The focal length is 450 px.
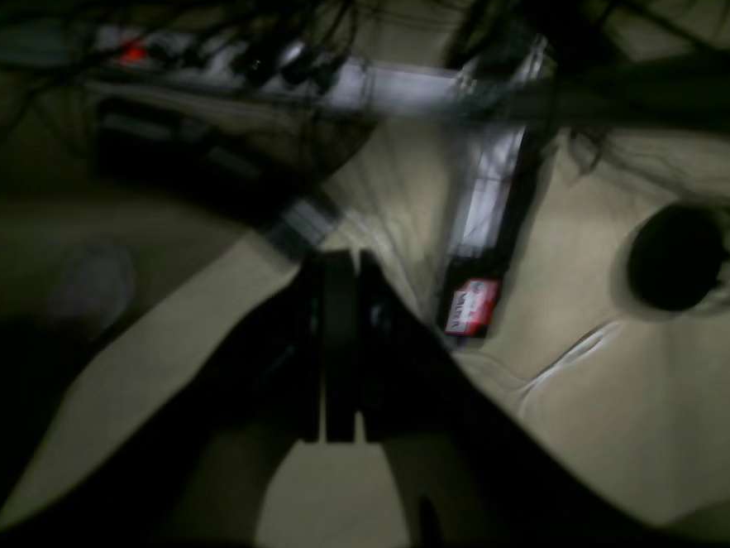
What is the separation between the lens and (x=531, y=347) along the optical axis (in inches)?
14.93

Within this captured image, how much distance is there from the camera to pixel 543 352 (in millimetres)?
382

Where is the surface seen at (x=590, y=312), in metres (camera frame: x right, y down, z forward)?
(0.183, 0.032, 0.379)

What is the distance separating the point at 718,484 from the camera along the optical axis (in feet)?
1.464

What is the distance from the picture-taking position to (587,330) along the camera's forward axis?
15.08 inches

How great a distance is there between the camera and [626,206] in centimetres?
35.8

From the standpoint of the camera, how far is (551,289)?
36.9 centimetres

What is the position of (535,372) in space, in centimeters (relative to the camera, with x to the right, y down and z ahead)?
(14.2, 8.2, 38.5)

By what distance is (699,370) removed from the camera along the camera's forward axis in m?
0.408

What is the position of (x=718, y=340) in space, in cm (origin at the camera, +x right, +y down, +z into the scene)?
(30.2, 5.7, 40.2)

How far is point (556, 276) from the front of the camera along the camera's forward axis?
36.6 cm

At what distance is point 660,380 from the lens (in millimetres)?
404

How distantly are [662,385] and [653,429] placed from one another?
4.3 cm
